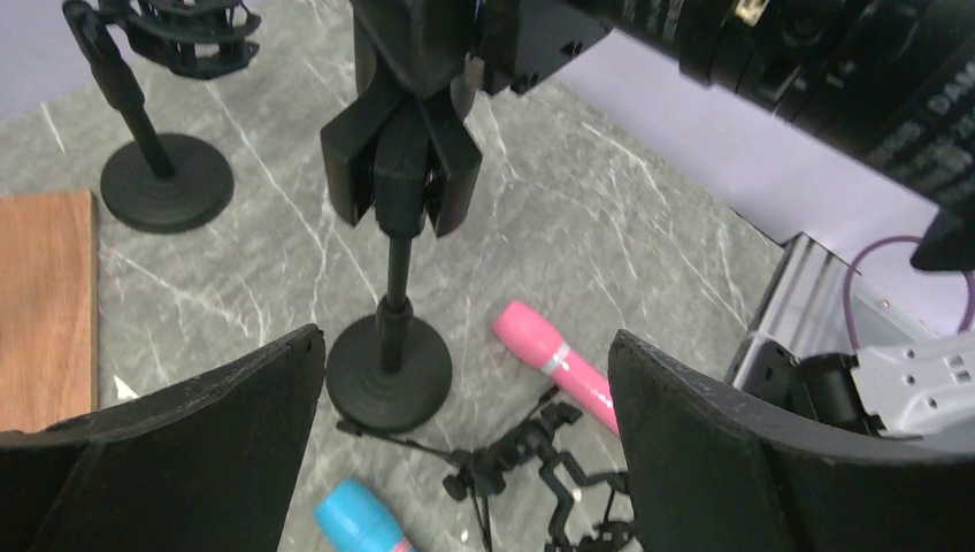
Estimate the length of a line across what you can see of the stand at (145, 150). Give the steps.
Actual span ≈ 17.6 cm
Endpoints: (72, 33), (194, 227)
Apparent span = √((194 − 72)² + (227 − 33)²) = 229 px
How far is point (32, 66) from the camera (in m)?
0.46
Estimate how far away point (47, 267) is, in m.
0.40
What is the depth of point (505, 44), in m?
0.12
